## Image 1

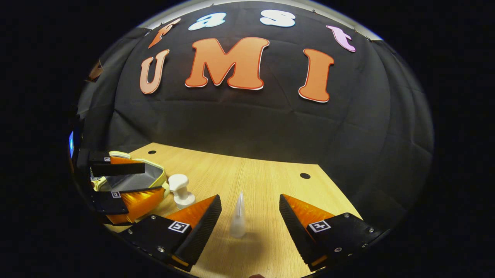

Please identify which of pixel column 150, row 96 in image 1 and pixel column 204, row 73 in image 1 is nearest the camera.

pixel column 204, row 73 in image 1

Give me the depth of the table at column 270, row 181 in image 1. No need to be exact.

50 cm

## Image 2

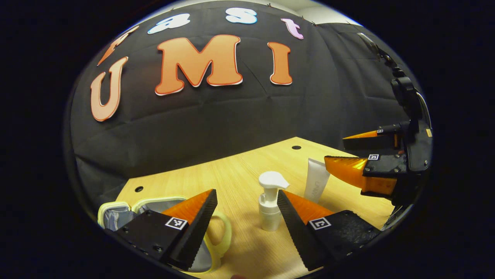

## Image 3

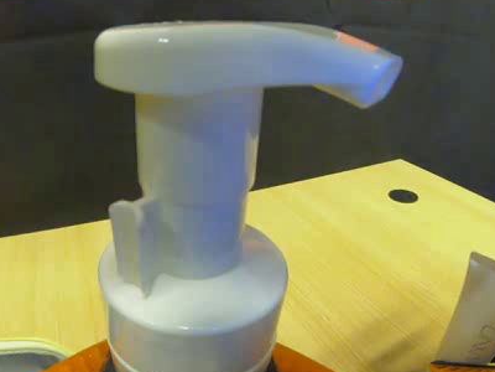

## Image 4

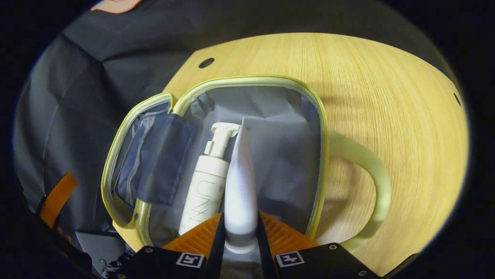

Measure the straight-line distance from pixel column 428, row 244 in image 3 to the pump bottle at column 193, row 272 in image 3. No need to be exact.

51 cm

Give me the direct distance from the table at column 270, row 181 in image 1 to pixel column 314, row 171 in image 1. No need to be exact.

29 cm

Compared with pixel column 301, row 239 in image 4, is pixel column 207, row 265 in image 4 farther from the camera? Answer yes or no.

no

